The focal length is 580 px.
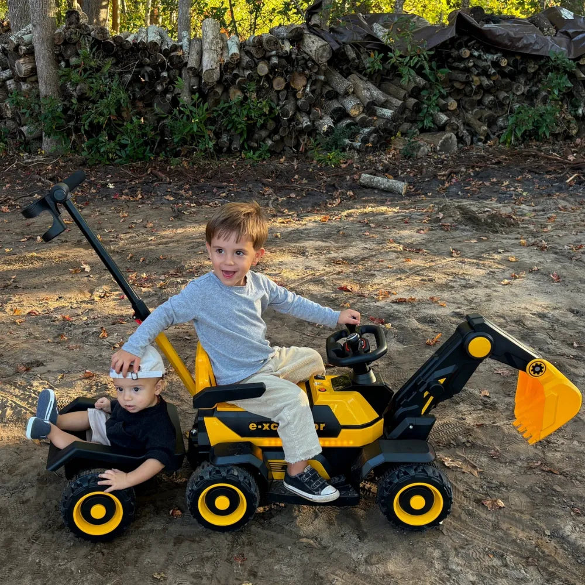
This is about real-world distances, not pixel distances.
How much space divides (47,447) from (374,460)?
194 cm

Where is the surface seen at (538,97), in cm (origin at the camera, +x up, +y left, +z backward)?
(383, -485, -1134)

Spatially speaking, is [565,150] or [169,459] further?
[565,150]

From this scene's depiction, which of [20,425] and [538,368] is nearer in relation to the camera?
[538,368]

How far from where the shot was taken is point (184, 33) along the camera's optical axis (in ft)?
33.5

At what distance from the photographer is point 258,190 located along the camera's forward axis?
8867mm

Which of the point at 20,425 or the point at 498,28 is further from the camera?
the point at 498,28

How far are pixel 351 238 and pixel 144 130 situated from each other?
492 centimetres

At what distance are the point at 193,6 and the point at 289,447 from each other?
13.3 metres

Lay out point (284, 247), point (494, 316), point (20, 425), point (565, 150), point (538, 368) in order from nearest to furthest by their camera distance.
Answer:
1. point (538, 368)
2. point (20, 425)
3. point (494, 316)
4. point (284, 247)
5. point (565, 150)

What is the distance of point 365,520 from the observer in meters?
2.90

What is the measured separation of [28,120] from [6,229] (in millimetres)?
3955

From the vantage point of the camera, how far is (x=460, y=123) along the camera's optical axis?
36.3 feet

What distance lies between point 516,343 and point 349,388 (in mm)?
842

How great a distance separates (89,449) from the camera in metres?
2.75

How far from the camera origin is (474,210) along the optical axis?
7.67 metres

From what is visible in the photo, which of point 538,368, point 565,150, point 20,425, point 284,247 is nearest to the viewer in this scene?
point 538,368

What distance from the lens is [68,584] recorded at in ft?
8.25

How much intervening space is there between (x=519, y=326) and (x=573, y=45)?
869cm

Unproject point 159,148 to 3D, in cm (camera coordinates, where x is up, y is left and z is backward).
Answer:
(257, 238, -1030)

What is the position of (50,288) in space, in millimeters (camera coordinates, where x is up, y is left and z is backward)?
(37, 2347, -5582)

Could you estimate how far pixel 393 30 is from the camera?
1070cm

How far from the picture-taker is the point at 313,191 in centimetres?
880
